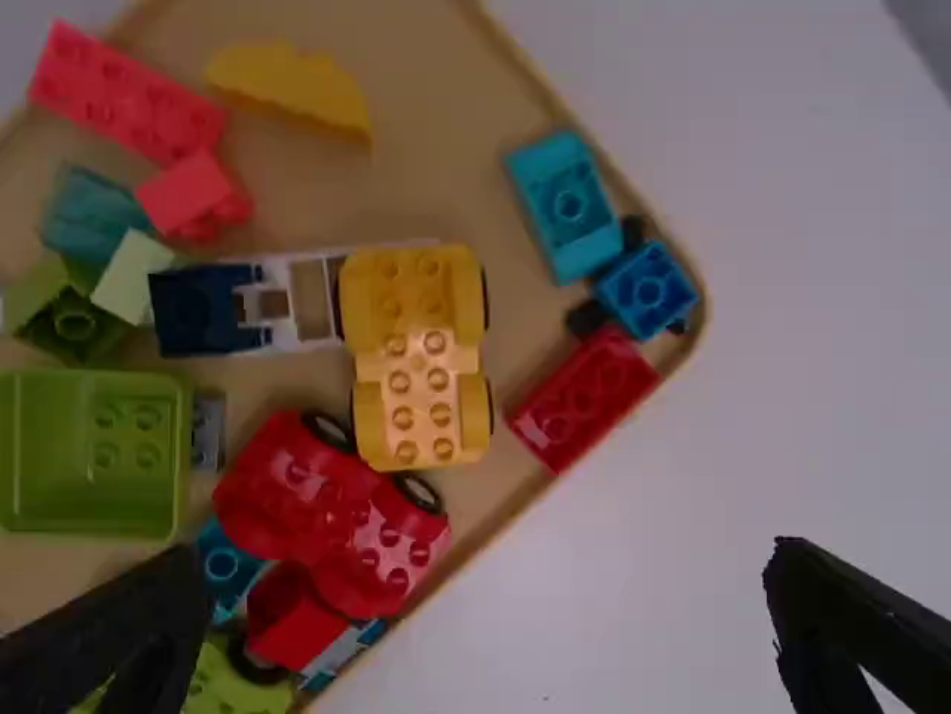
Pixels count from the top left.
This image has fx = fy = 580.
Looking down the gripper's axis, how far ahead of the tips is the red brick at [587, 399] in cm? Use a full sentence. The approach depth from the fingertips to the red brick at [587, 399] is about 15.5 cm.
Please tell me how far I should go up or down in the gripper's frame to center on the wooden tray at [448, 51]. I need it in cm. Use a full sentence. In the gripper's frame, the wooden tray at [448, 51]'s up/down displacement from the approach line is 8.4 cm up.
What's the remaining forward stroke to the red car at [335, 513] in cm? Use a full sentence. The remaining forward travel before the fingers are even with the red car at [335, 513] is 12.1 cm.
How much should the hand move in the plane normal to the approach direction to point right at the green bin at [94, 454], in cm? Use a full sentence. To center the green bin at [94, 454] on the tool axis, the gripper moves 15.5 cm left and 5.9 cm down.
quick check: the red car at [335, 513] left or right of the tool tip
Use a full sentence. With the gripper as reference, the red car at [335, 513] sits to the left.
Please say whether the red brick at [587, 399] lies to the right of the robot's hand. Yes.
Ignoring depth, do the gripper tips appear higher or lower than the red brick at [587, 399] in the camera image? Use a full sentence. In the camera image, the gripper tips appear lower than the red brick at [587, 399].
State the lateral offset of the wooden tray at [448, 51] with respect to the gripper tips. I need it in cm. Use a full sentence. The off-center distance of the wooden tray at [448, 51] from the gripper centerline is 1.8 cm left.
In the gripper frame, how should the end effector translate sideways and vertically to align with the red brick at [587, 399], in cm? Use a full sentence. Aligning the claw with the red brick at [587, 399] in the gripper's frame takes 4.4 cm right and 5.6 cm down.
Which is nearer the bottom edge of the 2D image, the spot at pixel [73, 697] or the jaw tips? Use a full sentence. The spot at pixel [73, 697] is nearer the bottom of the 2D image than the jaw tips.
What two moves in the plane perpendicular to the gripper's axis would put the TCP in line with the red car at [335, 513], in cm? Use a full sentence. The alignment correction needed for the red car at [335, 513] in the end effector's frame is 6.5 cm left and 9.2 cm down.
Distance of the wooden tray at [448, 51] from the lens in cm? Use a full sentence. The z-distance from the camera to the wooden tray at [448, 51] is 25.2 cm.
